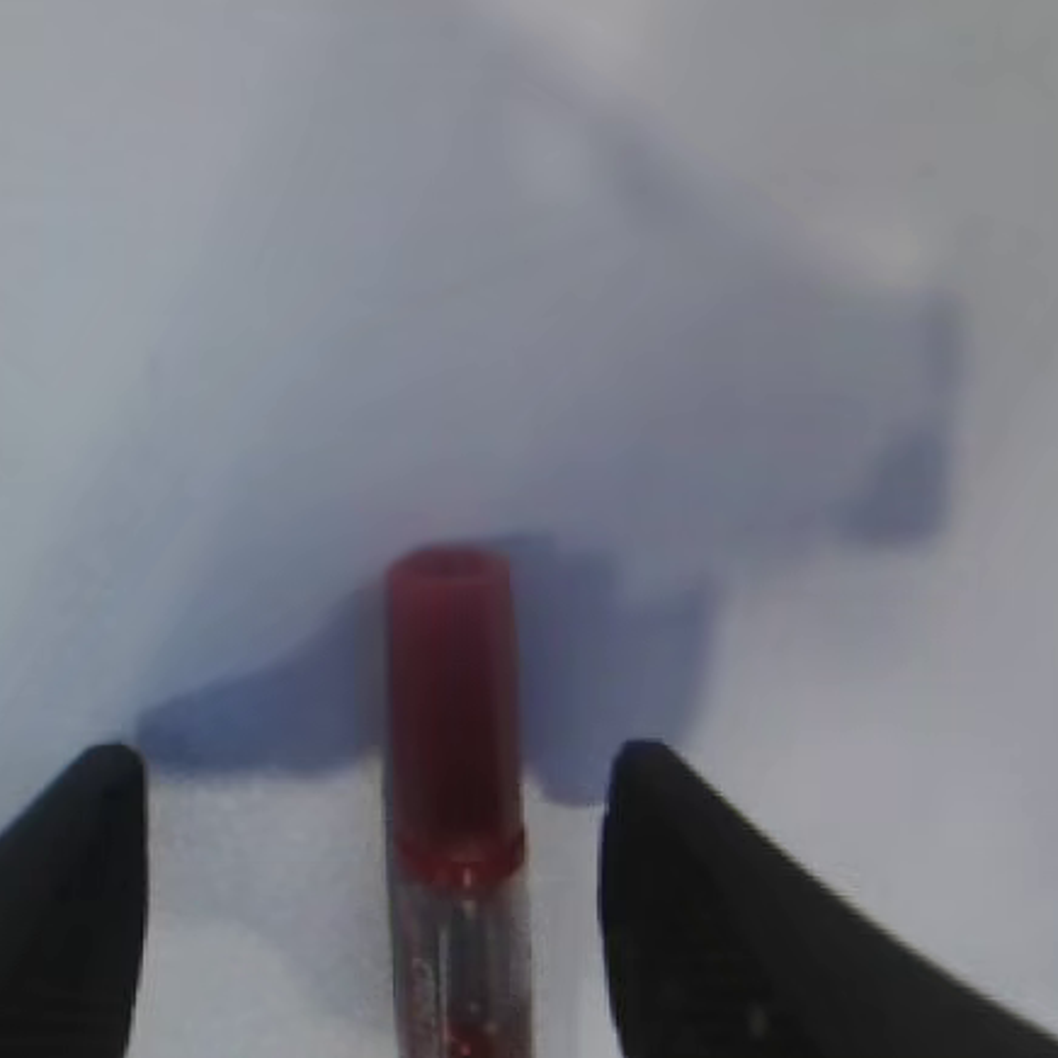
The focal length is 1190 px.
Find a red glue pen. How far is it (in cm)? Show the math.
Position in the image: (454, 763)
Endpoints: (392, 843), (523, 839)
Span in the image = sqrt((523 - 392)^2 + (843 - 839)^2) = 131 px
Real span ≈ 1.3 cm
Distance from the camera = focal length * real span / span in the image = 1190 * 1.3 / 131 = 11.8 cm
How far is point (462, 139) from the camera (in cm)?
11.3
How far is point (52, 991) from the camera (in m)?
0.088
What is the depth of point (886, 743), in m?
0.135
